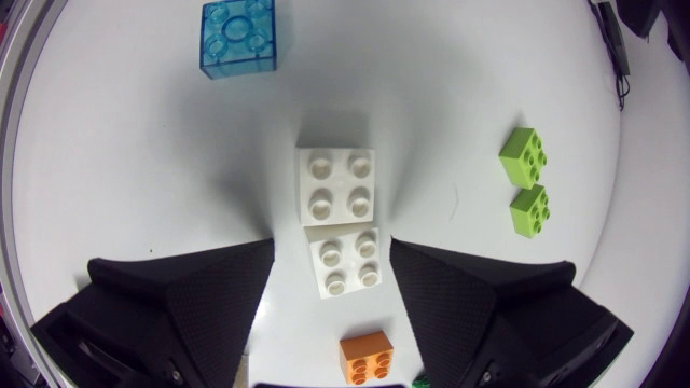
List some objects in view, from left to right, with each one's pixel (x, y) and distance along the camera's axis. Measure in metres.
1. translucent blue toy brick: [237, 36], 0.077 m
2. white toy brick: [335, 185], 0.097 m
3. white toy brick: [346, 263], 0.105 m
4. orange toy brick: [362, 358], 0.122 m
5. lime green toy brick: [522, 156], 0.126 m
6. lime green toy brick: [529, 209], 0.138 m

